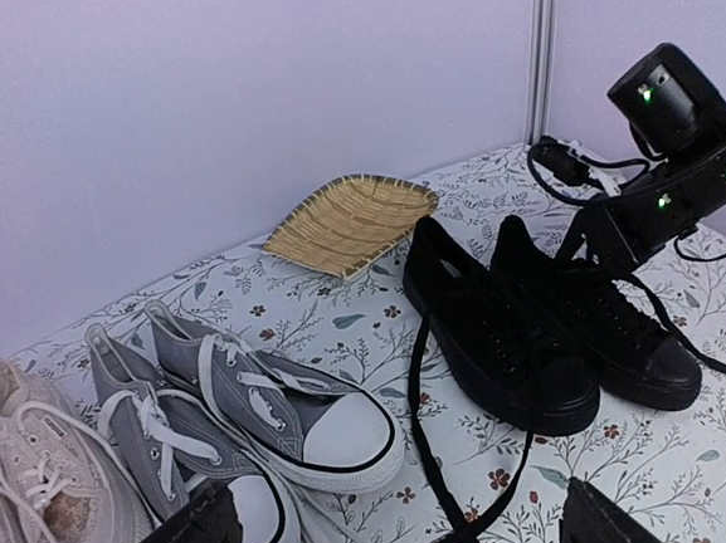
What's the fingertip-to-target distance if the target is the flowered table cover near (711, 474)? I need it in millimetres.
approx 320 millimetres
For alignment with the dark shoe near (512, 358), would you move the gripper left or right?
That's right.
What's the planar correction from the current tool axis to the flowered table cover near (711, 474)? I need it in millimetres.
Move 253 millimetres to the right and 159 millimetres down.
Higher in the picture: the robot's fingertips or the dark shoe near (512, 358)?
In the picture, the dark shoe near (512, 358) appears higher than the robot's fingertips.
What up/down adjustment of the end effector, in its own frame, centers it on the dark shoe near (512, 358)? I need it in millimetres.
For the arm to point straight at the dark shoe near (512, 358), its up/down shift in the end effector's frame is 95 millimetres down.
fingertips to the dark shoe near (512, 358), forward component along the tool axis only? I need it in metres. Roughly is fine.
The dark shoe near (512, 358): 0.20 metres.
